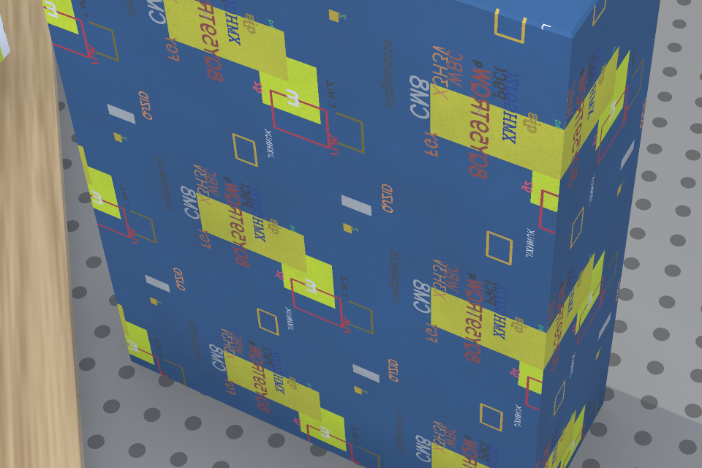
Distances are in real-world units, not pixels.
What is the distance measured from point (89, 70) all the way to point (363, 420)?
140 millimetres

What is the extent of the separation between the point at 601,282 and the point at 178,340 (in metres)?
0.14

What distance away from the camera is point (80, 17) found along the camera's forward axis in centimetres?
41.5

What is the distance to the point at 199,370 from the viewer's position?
0.52 m

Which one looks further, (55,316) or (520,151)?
(55,316)

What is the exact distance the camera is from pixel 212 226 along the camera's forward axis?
454 mm

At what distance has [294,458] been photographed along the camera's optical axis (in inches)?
20.22

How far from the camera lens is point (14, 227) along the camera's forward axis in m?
0.57

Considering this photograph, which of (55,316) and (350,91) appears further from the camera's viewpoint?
(55,316)

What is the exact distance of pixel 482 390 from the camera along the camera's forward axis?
1.451 ft

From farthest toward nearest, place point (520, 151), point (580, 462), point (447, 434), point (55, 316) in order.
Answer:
1. point (55, 316)
2. point (580, 462)
3. point (447, 434)
4. point (520, 151)

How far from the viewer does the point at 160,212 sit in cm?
46.3

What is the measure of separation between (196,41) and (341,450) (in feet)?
0.55

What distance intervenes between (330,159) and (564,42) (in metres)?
0.09

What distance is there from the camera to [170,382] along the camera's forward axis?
0.54m

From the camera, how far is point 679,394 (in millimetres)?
524

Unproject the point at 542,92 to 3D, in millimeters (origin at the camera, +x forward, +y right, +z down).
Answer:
(347, 42, -31)

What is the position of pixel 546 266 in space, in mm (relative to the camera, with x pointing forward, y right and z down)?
(389, 48, 8)

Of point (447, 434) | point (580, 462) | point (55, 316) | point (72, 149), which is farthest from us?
point (72, 149)

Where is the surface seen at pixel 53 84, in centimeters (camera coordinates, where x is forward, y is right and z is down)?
(62.3, -11.8, -5.9)

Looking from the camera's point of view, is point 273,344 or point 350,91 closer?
point 350,91

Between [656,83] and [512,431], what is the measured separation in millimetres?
220

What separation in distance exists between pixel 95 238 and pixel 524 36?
27.9cm
